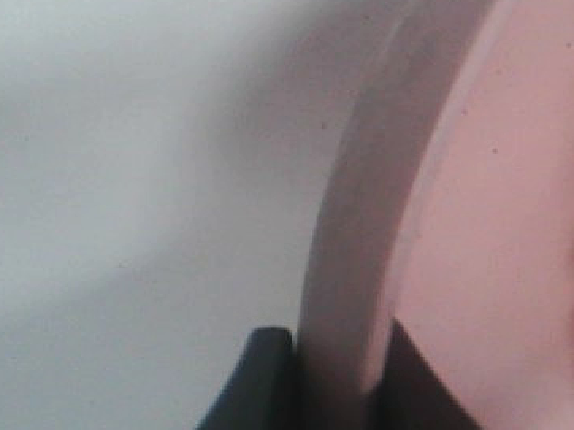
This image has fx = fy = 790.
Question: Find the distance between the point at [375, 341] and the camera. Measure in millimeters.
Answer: 87 millimetres

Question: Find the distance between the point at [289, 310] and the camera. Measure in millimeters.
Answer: 245 millimetres

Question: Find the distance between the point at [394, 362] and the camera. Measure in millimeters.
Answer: 95 millimetres

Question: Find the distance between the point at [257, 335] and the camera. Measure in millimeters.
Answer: 113 millimetres

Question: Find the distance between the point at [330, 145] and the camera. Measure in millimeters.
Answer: 235 millimetres

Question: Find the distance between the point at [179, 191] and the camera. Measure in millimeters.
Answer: 214 millimetres

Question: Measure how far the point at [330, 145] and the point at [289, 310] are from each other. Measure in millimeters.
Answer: 52 millimetres

